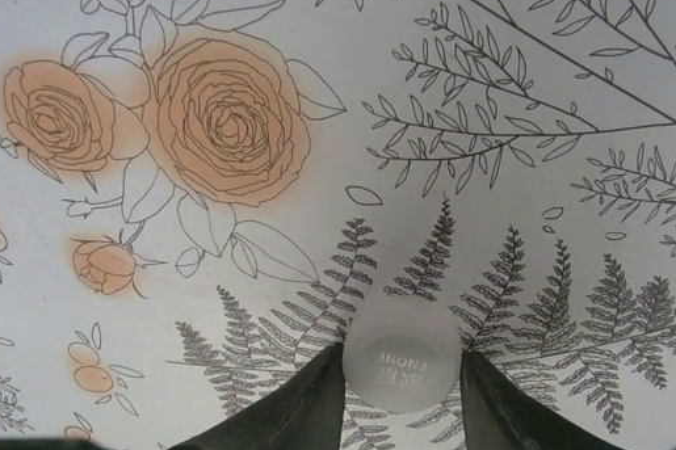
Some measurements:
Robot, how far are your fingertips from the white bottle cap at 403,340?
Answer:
0.7 inches
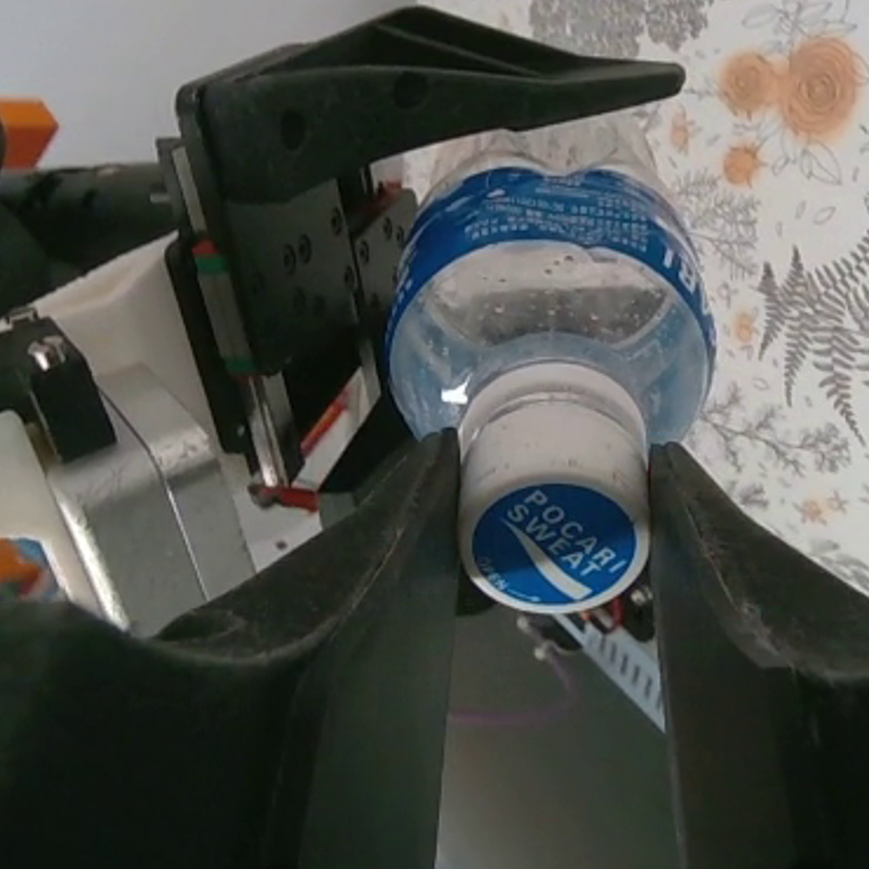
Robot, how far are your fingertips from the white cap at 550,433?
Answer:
0.5 inches
